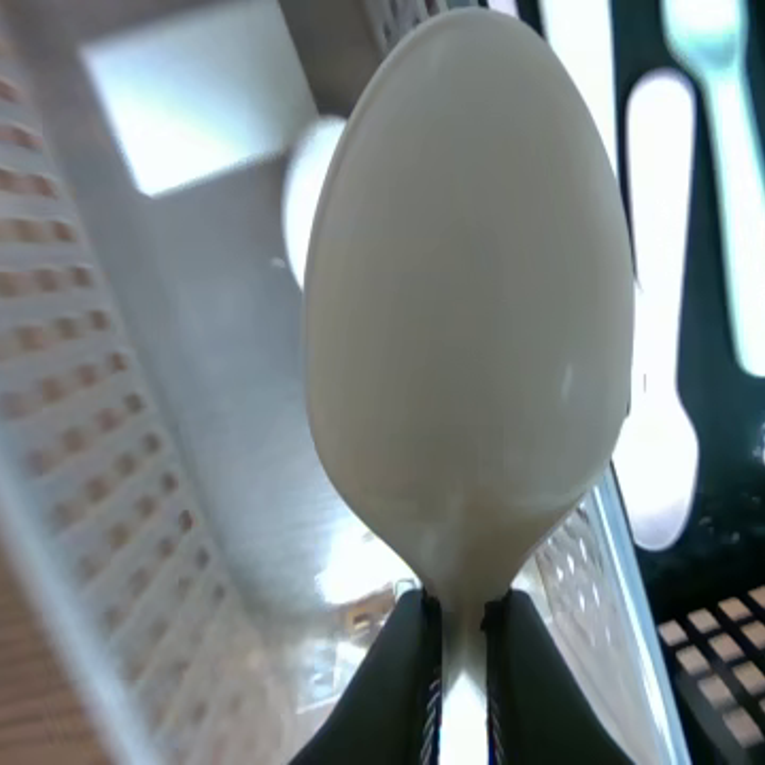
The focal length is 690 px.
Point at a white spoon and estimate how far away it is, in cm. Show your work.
Position in the image: (655, 447)
Endpoints: (655, 71), (655, 549)
Size in pixels = 549 - 71 = 478 px
Actual size: about 15.9 cm
Distance = focal length * actual size / size in pixels = 690 * 15.9 / 478 = 23.0 cm
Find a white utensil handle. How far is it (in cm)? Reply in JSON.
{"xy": [755, 256], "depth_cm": 23.1}
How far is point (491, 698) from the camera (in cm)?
6.5
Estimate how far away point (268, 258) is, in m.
0.224
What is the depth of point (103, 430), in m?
0.183
